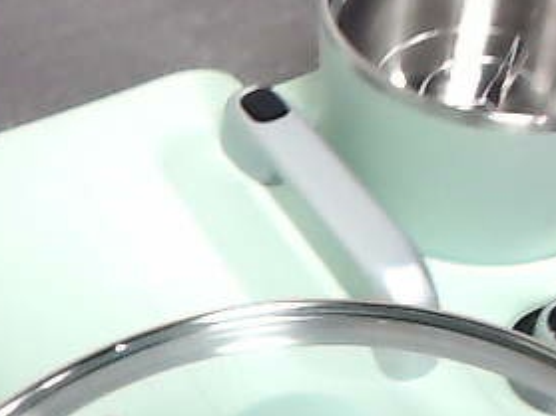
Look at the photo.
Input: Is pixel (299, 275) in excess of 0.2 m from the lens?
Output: Yes.
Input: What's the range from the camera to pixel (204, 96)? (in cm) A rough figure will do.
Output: 44 cm.
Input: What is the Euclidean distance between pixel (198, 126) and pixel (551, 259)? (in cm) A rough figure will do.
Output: 17 cm.
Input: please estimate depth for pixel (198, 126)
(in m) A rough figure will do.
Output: 0.43 m.
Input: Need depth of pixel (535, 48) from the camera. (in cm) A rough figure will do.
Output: 46 cm.
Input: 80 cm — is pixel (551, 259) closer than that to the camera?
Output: Yes.
